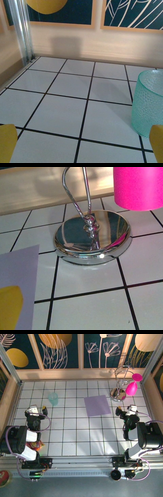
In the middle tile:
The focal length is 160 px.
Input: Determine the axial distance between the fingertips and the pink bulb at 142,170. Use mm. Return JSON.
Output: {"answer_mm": 134}
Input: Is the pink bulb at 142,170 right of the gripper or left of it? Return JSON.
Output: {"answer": "right"}
